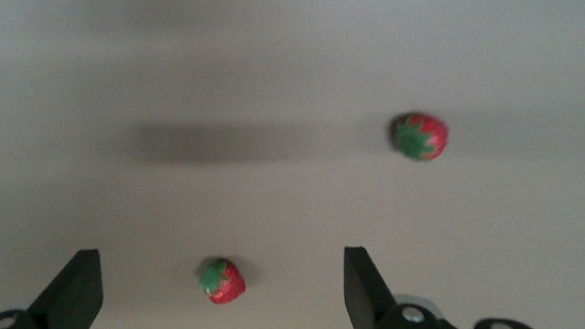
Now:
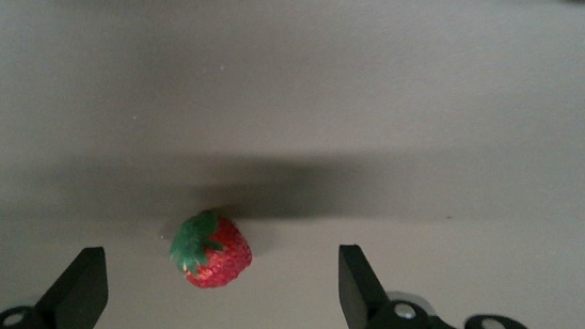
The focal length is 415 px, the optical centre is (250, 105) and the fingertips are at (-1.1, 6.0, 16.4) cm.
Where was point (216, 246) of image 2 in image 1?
[225, 278]
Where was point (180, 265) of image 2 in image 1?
[205, 289]
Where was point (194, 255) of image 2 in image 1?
[213, 284]
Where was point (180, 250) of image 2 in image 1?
[205, 281]
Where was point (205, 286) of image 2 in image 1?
[219, 303]
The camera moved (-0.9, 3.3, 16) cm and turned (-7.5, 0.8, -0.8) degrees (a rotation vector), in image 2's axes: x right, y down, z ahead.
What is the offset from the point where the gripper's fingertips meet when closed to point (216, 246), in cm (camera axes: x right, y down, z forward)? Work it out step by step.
Same point in image 1: (225, 278)
Lens distortion: small, but the shift is too small to rely on once the turn is undone
Depth by eye ≈ 18.4 cm
Right of the camera = (x − centre x) × depth ÷ focal length = (216 − 250) × 18.4 ÷ 415 = -1.5 cm
Down from the camera = (y − centre y) × depth ÷ focal length = (246 − 105) × 18.4 ÷ 415 = 6.3 cm
Offset = (right, down, depth) − fingertips = (-1.5, 6.3, 18.4) − (-1.1, 6.0, 16.4) = (-0.4, 0.3, 2.0) cm
If I closed now, would that point be between the fingertips? no
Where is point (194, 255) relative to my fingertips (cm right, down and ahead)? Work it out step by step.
Same point in image 1: (213, 284)
Lens distortion: small, but the shift is too small to rely on once the turn is undone
Depth by eye ≈ 18.2 cm
Right of the camera = (x − centre x) × depth ÷ focal length = (194 − 250) × 18.2 ÷ 415 = -2.5 cm
Down from the camera = (y − centre y) × depth ÷ focal length = (255 − 105) × 18.2 ÷ 415 = 6.6 cm
Offset = (right, down, depth) − fingertips = (-2.5, 6.6, 18.2) − (-1.1, 6.0, 16.4) = (-1.4, 0.6, 1.8) cm
If I closed now, would that point be between the fingertips? no
